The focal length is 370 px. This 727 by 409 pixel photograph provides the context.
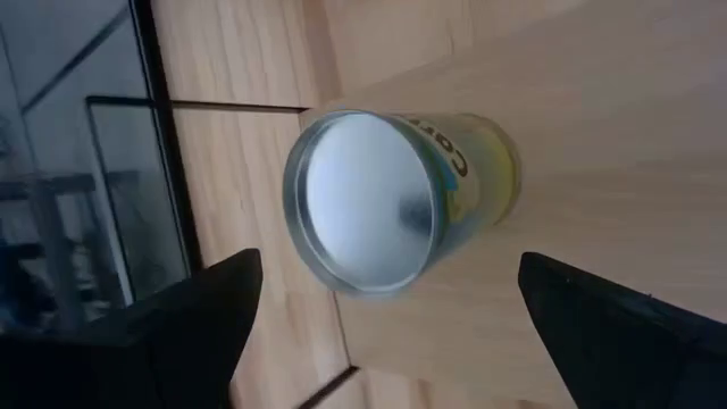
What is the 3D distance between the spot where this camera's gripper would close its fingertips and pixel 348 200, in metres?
0.038

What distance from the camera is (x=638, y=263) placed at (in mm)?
164

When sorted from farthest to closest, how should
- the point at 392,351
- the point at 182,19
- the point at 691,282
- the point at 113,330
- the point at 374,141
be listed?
1. the point at 182,19
2. the point at 392,351
3. the point at 691,282
4. the point at 374,141
5. the point at 113,330

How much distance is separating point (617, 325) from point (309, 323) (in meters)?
0.334

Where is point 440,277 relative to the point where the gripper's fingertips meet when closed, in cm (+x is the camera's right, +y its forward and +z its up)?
(3.5, 11.6, -2.4)

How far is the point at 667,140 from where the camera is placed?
15.0 cm

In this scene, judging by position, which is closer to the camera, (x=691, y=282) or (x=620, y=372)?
(x=620, y=372)

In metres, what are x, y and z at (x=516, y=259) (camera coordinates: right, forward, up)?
(0.080, 0.196, -0.028)

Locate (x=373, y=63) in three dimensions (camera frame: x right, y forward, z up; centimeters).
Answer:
(0.5, 27.6, 10.9)

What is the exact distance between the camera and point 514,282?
0.650ft

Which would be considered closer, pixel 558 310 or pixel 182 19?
pixel 558 310

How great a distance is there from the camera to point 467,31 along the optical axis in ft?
0.758

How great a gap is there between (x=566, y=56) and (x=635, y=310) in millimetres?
136

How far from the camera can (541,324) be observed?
3.87 inches

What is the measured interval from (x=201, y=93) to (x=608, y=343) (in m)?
0.442

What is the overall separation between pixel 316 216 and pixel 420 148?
5.0cm

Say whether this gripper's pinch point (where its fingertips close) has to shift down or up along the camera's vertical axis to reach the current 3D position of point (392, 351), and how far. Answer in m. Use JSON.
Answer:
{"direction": "down", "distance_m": 0.082}

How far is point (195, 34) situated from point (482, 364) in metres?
0.425

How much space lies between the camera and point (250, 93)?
14.41 inches

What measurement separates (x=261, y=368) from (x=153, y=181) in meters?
0.275

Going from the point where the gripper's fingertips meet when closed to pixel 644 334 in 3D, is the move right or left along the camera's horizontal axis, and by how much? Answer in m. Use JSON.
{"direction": "right", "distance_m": 0.041}

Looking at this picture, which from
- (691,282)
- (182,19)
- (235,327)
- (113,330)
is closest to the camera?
(113,330)

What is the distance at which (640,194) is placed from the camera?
0.521 ft

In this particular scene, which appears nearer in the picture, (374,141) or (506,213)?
(374,141)

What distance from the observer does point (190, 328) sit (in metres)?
0.068

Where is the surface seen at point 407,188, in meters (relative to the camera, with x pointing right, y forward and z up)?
(0.013, 0.121, 0.007)

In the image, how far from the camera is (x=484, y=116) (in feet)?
0.629
